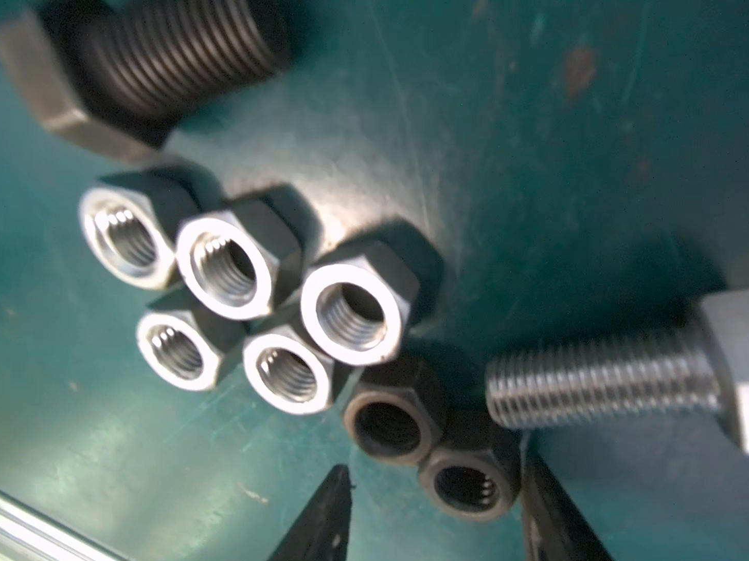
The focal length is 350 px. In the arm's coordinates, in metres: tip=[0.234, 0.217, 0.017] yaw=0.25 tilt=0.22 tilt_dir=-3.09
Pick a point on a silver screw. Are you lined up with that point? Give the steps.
Silver screw: pixel (612, 382)
Where the gripper would land: (437, 499)
Gap right in the picture ~ 0.032 m
Gap up in the picture ~ 0.047 m
Picture right, in the arm's axes = (cos(yaw), sin(yaw)) = (cos(0.25), sin(0.25)) = (0.969, 0.247)
Picture up, in the arm's axes = (-sin(yaw), cos(yaw)) = (-0.247, 0.969)
Move = gap right * picture right + gap up * picture up = 0.032 * (0.969, 0.247) + 0.047 * (-0.247, 0.969) = (0.019, 0.053) m
Goal = tip + move = (0.234, 0.217) + (0.019, 0.053) = (0.253, 0.270) m
Length of the move = sqrt(0.019**2 + 0.053**2) = 0.056 m
Lined up (within 0.02 m)? 0.056 >= 0.02, so no
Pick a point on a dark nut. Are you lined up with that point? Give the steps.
Dark nut: pixel (469, 486)
Where the gripper would land: (437, 499)
Gap right in the picture ~ 0.008 m
Gap up in the picture ~ 0.007 m
Picture right, in the arm's axes = (cos(yaw), sin(yaw)) = (cos(0.25), sin(0.25)) = (0.969, 0.247)
Picture up, in the arm's axes = (-sin(yaw), cos(yaw)) = (-0.247, 0.969)
Move = gap right * picture right + gap up * picture up = 0.008 * (0.969, 0.247) + 0.007 * (-0.247, 0.969) = (0.006, 0.009) m
Goal = tip + move = (0.234, 0.217) + (0.006, 0.009) = (0.240, 0.226) m
Length of the move = sqrt(0.006**2 + 0.009**2) = 0.011 m
Lined up (within 0.02 m)? 0.011 < 0.02, so yes
